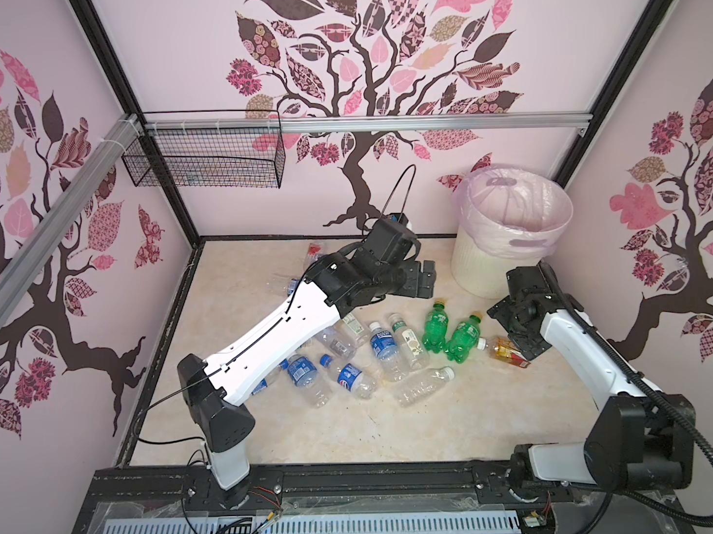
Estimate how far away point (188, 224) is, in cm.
118.3
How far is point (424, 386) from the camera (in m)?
0.89
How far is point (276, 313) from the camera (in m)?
0.47
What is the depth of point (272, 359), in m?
0.46
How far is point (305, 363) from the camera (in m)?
0.87
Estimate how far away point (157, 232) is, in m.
1.05
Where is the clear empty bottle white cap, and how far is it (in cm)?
(424, 382), 89.3 cm
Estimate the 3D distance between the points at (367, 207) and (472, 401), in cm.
67.2
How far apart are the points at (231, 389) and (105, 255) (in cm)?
60.4
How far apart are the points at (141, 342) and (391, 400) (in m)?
0.69
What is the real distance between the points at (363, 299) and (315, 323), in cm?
7.3
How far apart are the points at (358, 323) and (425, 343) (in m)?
0.18
